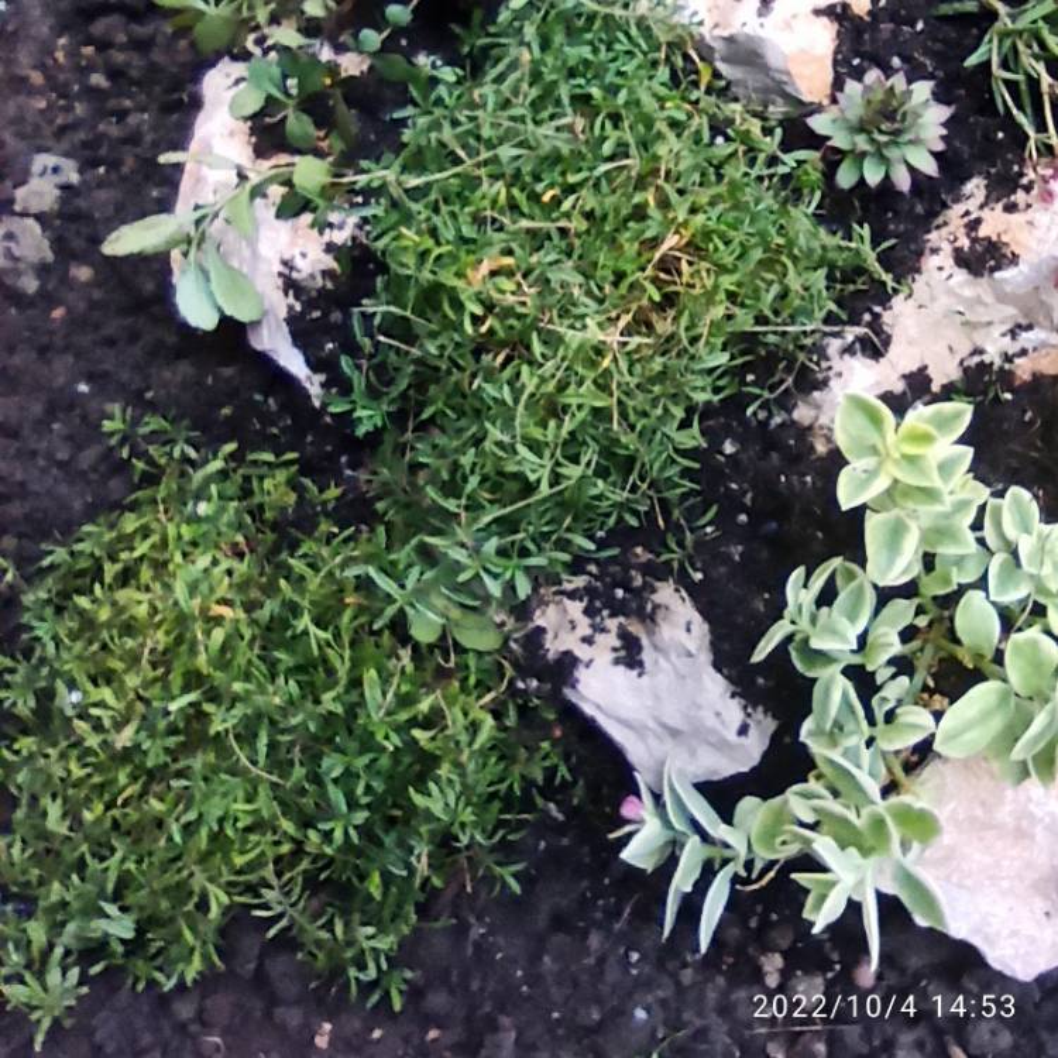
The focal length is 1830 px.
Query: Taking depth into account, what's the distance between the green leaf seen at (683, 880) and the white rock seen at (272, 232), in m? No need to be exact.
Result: 0.35 meters
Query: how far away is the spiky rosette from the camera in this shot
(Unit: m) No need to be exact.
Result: 0.81 meters
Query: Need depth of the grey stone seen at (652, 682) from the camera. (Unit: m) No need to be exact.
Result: 0.82 meters
